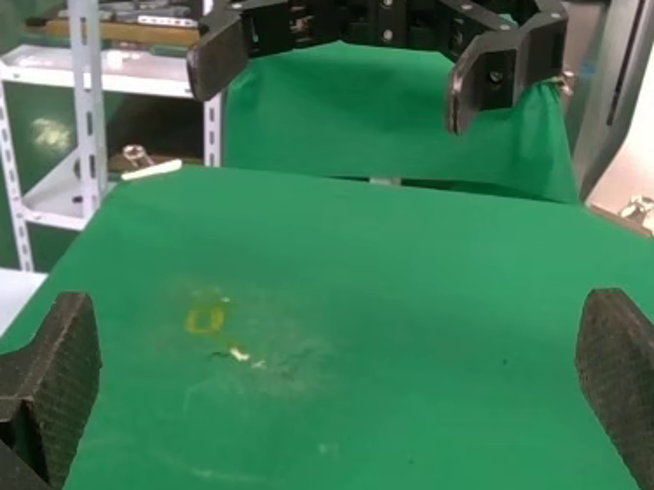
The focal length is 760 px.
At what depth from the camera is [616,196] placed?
7.130ft

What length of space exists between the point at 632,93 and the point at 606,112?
0.322 ft

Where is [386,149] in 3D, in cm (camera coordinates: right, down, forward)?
(11.4, -18.9, 151.8)

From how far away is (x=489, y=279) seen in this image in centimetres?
76.5

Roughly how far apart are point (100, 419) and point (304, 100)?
1.012 m

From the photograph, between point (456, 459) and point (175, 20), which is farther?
point (175, 20)

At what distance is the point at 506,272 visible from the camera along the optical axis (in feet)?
2.546

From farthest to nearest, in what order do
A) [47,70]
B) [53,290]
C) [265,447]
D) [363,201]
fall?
[47,70]
[363,201]
[53,290]
[265,447]

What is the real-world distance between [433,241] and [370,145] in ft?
2.376

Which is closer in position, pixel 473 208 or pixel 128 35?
pixel 473 208

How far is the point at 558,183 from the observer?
1.412 meters

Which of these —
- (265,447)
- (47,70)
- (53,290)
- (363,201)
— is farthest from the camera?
(47,70)

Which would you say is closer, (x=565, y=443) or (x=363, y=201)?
(x=565, y=443)

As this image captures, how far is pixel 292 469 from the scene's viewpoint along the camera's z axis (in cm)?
53.3

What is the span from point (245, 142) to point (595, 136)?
119.9 cm

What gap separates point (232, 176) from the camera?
2.991ft

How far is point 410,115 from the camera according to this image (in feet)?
4.875

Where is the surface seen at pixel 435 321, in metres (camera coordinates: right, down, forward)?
(0.097, 0.070, 0.698)

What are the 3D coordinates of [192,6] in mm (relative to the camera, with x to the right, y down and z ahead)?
(-331, -584, 1854)

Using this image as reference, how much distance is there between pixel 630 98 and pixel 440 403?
175.6 cm

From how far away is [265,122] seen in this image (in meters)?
1.502

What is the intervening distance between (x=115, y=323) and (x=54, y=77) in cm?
110.8

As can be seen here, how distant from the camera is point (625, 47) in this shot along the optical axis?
81.70 inches
